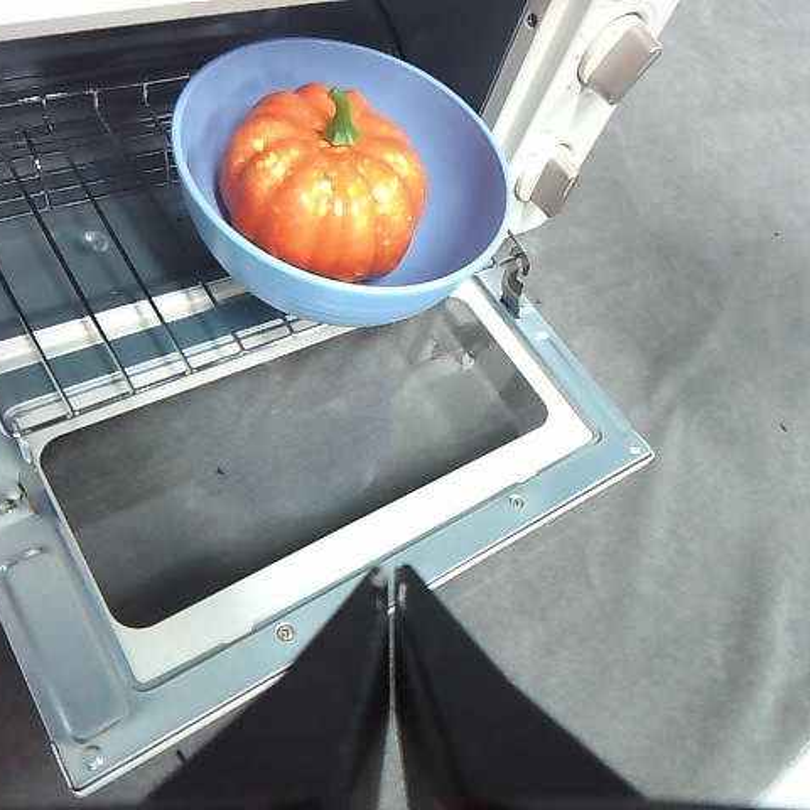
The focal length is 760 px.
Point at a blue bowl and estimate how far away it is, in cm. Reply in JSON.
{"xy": [468, 184], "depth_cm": 34.9}
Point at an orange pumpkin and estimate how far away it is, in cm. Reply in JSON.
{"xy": [324, 181], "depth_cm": 29.9}
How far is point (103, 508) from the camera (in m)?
0.34
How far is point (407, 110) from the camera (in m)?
0.35
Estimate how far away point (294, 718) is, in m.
0.08
